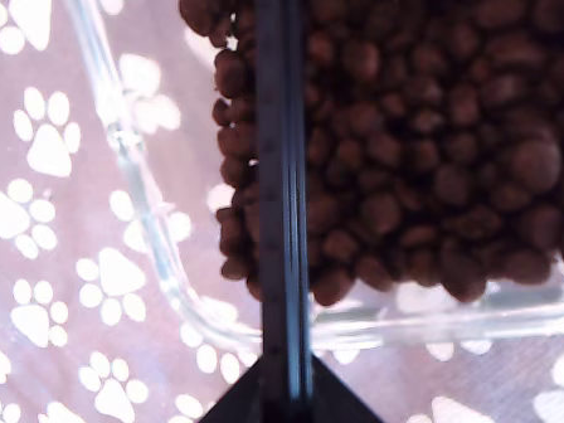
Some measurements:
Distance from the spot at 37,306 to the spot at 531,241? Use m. They're about 0.203 meters apart.
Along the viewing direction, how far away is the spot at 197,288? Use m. Close to 0.206 meters.
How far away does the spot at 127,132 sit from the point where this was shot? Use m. Roughly 0.201 meters.
